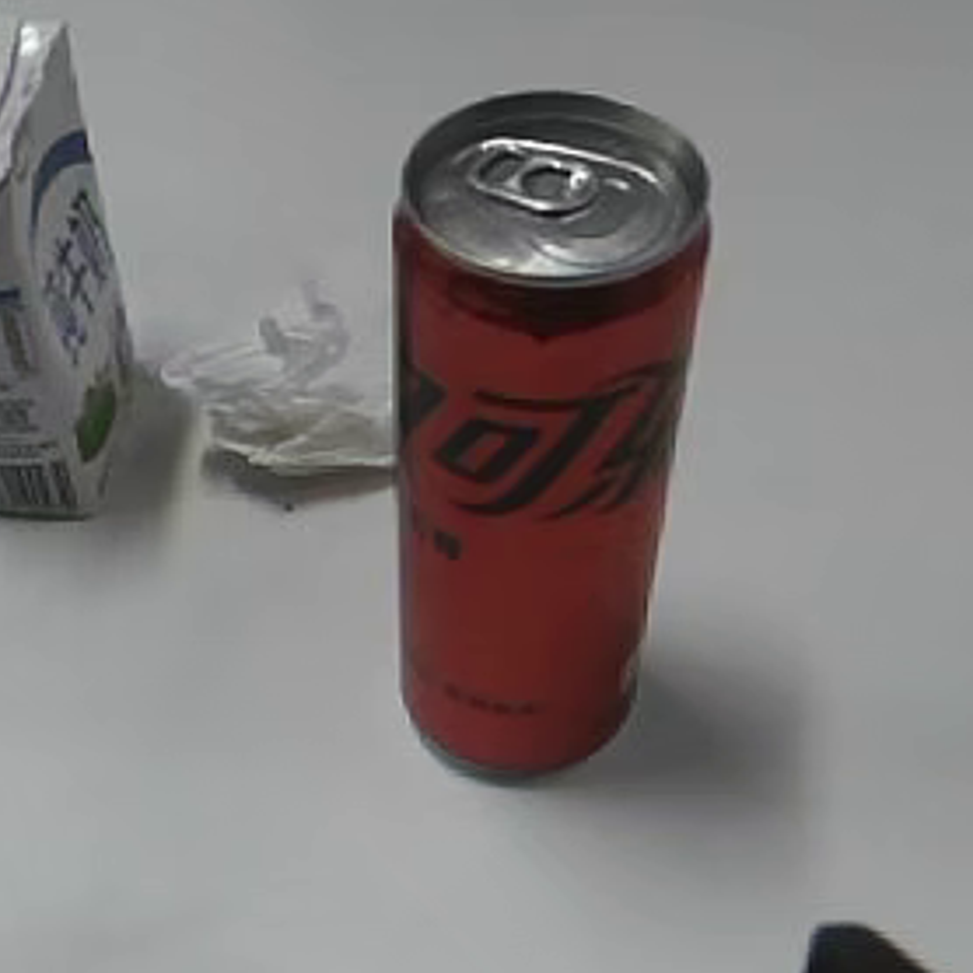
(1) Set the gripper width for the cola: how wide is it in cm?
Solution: 5.5
